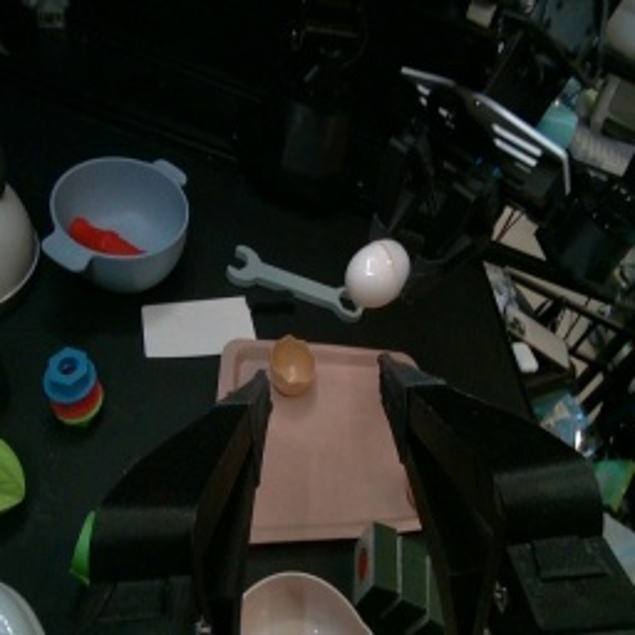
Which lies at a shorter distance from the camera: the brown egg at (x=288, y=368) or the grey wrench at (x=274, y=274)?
the brown egg
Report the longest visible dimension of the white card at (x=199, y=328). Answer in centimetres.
10.0 cm
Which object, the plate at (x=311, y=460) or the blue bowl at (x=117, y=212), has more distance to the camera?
the blue bowl
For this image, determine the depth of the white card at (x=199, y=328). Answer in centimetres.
37.6 cm
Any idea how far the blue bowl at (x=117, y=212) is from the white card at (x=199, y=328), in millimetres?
130 mm
